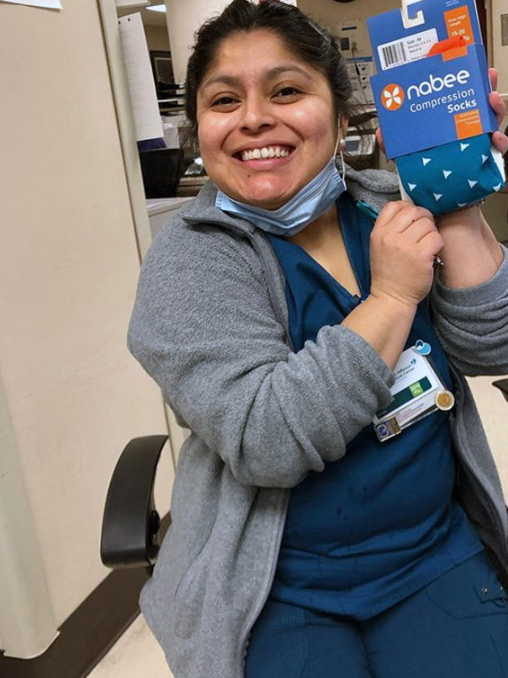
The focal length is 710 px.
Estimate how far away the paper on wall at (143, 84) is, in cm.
177.7
